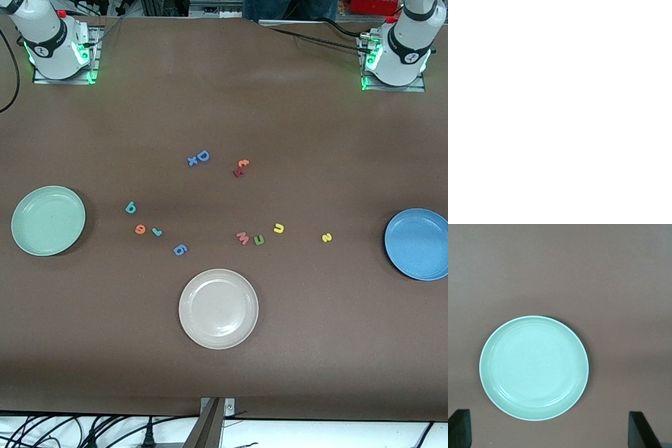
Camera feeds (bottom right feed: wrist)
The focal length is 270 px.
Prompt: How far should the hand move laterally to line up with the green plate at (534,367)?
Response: It's 5.3 cm left.

